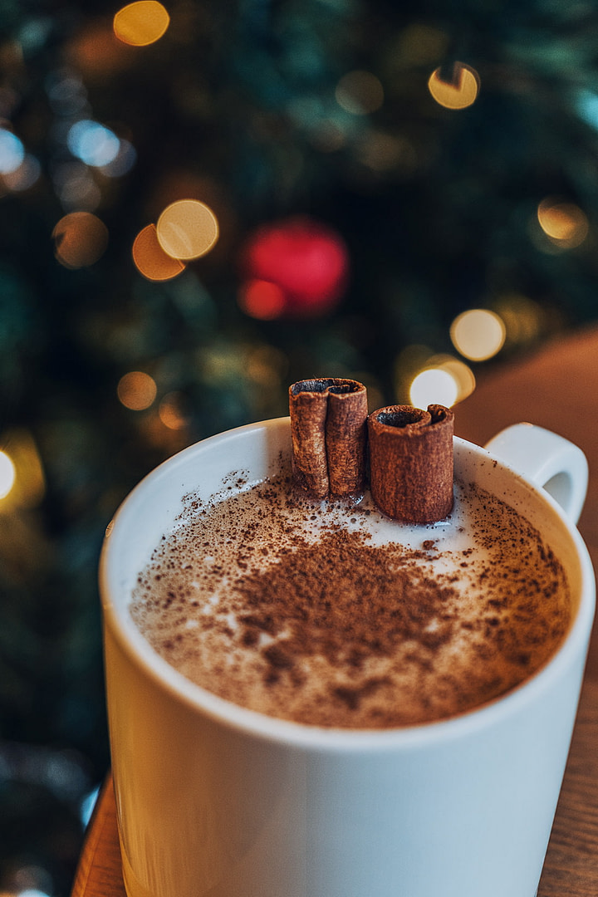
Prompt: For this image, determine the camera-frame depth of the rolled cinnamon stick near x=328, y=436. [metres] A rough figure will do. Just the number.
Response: 0.19

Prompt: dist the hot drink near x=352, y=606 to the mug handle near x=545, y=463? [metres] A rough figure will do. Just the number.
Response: 0.05

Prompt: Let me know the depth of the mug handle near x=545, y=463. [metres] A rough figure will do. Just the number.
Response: 0.19

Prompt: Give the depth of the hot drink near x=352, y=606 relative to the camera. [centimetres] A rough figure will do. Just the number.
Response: 16

